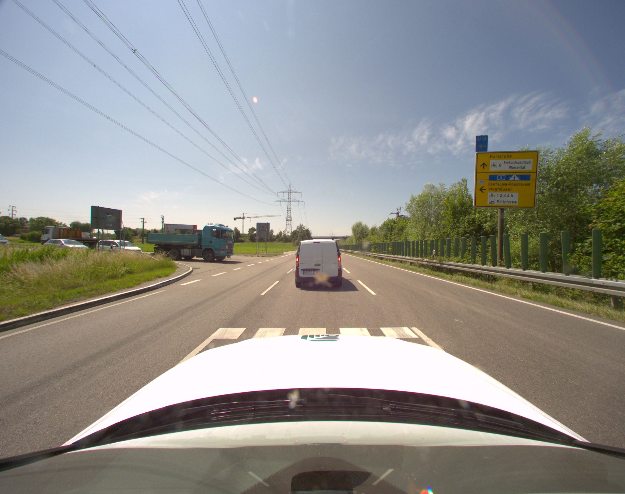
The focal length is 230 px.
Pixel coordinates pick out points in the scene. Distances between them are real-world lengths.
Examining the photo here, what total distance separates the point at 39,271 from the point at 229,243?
14452 millimetres

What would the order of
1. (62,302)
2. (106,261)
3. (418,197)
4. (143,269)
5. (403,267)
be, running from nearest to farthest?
(62,302) < (106,261) < (143,269) < (403,267) < (418,197)

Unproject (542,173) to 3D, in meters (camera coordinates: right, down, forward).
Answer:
(10.92, -3.43, 11.32)

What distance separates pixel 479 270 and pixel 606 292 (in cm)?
420

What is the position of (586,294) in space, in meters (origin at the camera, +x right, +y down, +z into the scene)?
(7.02, 1.26, 6.10)

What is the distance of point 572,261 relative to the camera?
20.3ft

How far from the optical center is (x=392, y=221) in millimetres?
31521

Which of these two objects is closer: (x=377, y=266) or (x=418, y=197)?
(x=377, y=266)

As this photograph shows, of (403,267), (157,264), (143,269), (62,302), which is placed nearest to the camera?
(62,302)

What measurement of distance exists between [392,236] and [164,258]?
2392cm

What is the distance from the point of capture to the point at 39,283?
286 inches

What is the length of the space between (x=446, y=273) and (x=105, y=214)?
23558 millimetres

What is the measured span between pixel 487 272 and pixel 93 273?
15.5 m

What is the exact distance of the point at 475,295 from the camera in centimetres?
709

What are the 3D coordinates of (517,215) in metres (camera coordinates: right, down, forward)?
(11.01, -1.62, 12.82)

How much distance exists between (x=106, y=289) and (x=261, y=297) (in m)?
4.91

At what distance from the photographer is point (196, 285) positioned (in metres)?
9.48

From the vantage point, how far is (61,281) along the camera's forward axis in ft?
25.7

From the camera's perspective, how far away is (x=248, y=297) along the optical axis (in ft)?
23.0

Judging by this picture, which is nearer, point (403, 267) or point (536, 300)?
point (536, 300)

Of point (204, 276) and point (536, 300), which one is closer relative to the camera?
point (536, 300)

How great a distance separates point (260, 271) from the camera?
14.5 m

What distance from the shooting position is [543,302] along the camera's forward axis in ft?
20.1
